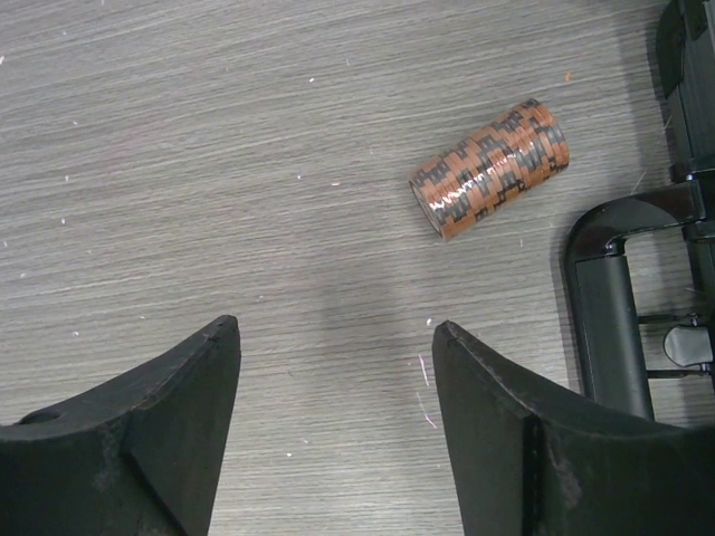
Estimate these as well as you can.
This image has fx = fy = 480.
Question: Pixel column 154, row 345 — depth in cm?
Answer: About 27.6 centimetres.

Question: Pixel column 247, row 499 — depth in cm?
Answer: About 25.8 centimetres.

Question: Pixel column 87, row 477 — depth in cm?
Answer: About 6.1 centimetres.

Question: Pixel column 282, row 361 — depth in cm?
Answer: About 26.4 centimetres.

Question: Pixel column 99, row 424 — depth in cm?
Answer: About 6.9 centimetres.

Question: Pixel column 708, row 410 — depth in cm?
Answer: About 23.0 centimetres.

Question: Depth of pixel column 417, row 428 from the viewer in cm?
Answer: About 24.9 centimetres.

